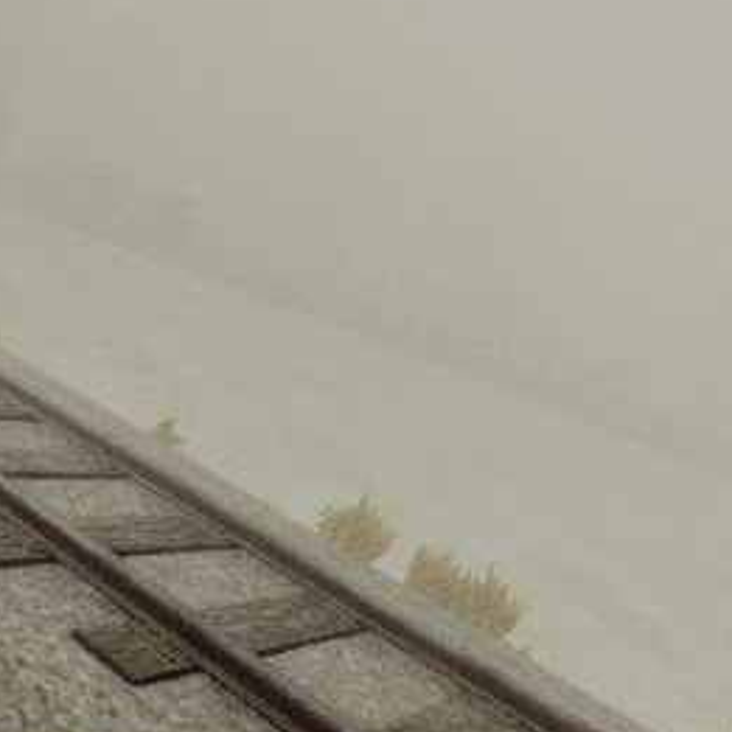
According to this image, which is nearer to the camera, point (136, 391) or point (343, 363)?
point (136, 391)

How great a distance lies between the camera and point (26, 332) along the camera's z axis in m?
19.8

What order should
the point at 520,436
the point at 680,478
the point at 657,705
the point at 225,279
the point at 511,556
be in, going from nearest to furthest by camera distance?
the point at 657,705 < the point at 511,556 < the point at 520,436 < the point at 680,478 < the point at 225,279

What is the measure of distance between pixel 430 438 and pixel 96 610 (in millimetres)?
17332

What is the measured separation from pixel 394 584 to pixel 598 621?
228 inches

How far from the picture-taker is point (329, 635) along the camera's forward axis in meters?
6.23

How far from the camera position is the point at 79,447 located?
28.9 ft

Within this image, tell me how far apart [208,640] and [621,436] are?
30.8 m

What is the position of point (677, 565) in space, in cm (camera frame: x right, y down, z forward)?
(639, 407, 1771)

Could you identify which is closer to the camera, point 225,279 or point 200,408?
point 200,408

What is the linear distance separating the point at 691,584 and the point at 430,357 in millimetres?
23142

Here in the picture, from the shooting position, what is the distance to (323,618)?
21.2 feet

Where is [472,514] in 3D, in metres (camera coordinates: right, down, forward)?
(2.06, 2.73, 16.61)

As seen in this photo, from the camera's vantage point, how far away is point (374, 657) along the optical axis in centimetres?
620

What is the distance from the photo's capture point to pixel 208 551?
23.7 ft

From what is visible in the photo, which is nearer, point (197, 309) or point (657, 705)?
point (657, 705)

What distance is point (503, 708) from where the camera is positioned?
582cm

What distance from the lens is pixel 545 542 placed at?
16254 mm

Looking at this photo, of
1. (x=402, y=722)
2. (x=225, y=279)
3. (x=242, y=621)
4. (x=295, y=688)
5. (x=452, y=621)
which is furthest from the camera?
(x=225, y=279)

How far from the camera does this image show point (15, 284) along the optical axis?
80.7 feet
